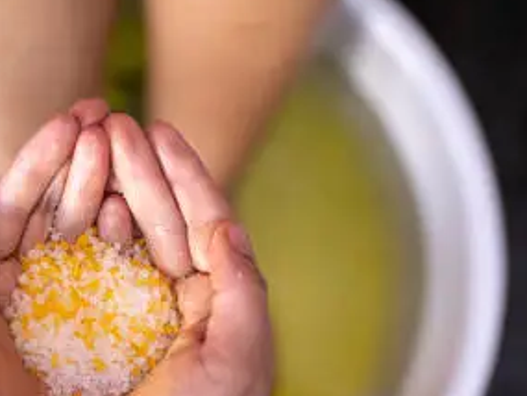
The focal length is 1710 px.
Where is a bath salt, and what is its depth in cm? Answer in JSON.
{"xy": [91, 317], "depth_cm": 71.4}
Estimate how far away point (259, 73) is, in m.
0.732
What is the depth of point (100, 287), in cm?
71.2
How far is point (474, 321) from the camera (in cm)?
72.3
